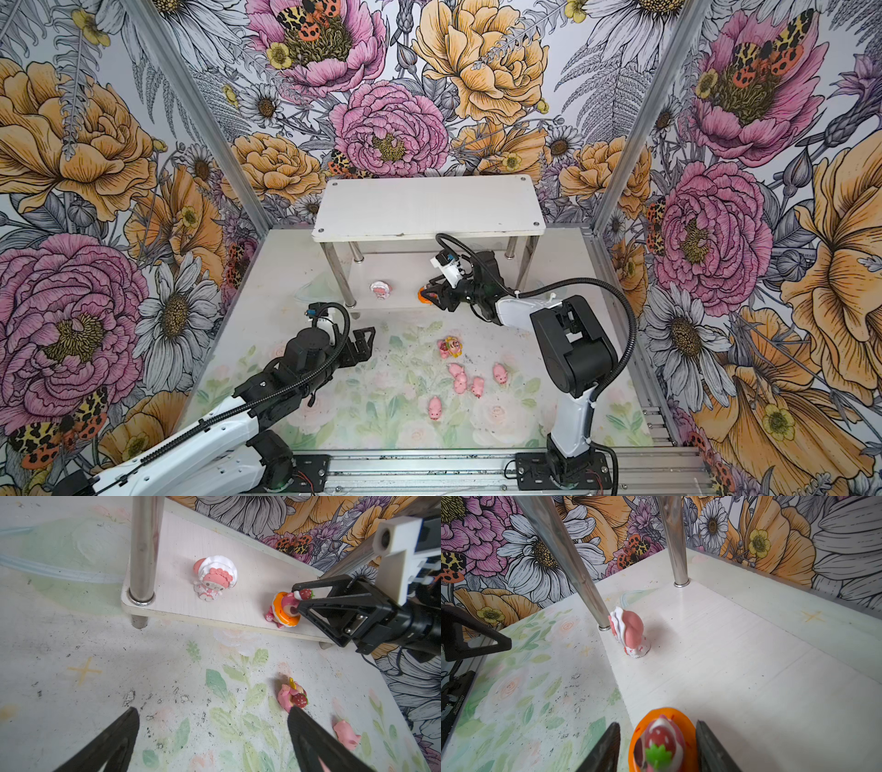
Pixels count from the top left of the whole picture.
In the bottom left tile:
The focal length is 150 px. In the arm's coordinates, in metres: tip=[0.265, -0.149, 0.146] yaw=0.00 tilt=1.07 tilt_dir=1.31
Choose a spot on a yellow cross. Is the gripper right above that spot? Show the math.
Yellow cross: pixel (84, 670)
Spot straight below the gripper: (168, 724)
Gap right in the image ≈ -0.106 m
Gap up in the image ≈ 0.052 m
Image right, in the arm's axes = (cos(yaw), sin(yaw)) = (cos(0.00), sin(0.00)) = (1.000, 0.000)
Image up, in the arm's axes = (-sin(yaw), cos(yaw)) = (0.000, 1.000)
Move = gap right × image right + gap up × image up = -0.106 × (1.000, 0.000) + 0.052 × (0.000, 1.000) = (-0.106, 0.052) m
New position = tip + move = (0.265, -0.149) + (-0.106, 0.052) = (0.159, -0.097) m
Length of the move = √((-0.106)² + 0.052²) = 0.118 m
Lined up (within 0.02 m)? 0.118 ≥ 0.02, so no
